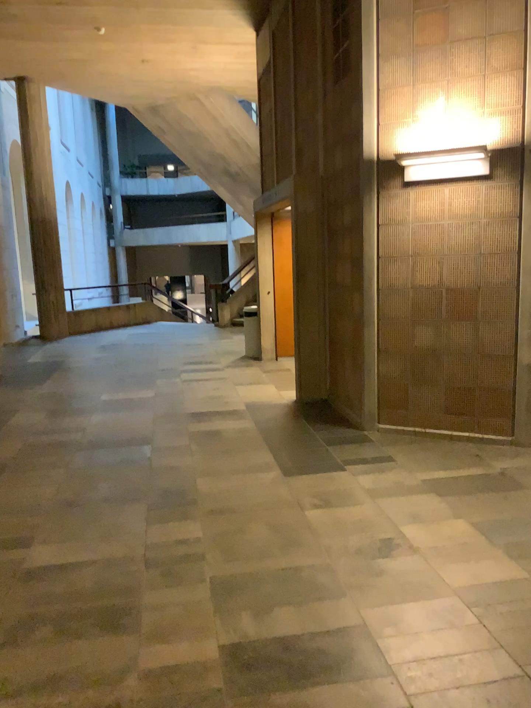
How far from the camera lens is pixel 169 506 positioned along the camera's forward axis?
3.52 metres

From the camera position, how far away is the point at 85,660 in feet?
7.17

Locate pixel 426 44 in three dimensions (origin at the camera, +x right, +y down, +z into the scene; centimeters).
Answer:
(118, -221, 430)

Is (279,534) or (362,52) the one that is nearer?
(279,534)

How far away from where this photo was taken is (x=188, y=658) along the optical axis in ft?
7.19

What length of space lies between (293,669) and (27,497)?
7.41 ft

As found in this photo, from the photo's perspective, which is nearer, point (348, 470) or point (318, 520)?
point (318, 520)

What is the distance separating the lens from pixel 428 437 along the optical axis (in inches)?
182

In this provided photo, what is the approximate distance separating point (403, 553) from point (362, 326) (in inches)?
90.4

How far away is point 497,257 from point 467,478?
5.43 feet

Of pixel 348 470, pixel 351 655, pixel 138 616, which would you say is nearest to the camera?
pixel 351 655

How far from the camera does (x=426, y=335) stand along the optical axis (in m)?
4.65

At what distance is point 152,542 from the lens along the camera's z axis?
3.08 meters

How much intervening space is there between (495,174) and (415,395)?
1.78 meters

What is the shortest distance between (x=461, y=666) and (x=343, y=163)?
3.91 meters

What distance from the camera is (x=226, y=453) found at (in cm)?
441

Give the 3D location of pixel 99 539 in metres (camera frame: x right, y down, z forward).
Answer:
(-0.88, 1.03, 3.12)

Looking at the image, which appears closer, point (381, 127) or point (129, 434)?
point (381, 127)

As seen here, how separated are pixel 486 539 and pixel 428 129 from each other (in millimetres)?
2935

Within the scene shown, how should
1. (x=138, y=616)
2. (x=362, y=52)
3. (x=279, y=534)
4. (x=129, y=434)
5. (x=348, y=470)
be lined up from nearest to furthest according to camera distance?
(x=138, y=616), (x=279, y=534), (x=348, y=470), (x=362, y=52), (x=129, y=434)

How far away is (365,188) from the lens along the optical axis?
4629 millimetres

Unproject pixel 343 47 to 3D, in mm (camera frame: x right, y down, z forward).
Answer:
(633, -2410, 4727)

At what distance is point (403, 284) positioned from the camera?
4.67 meters
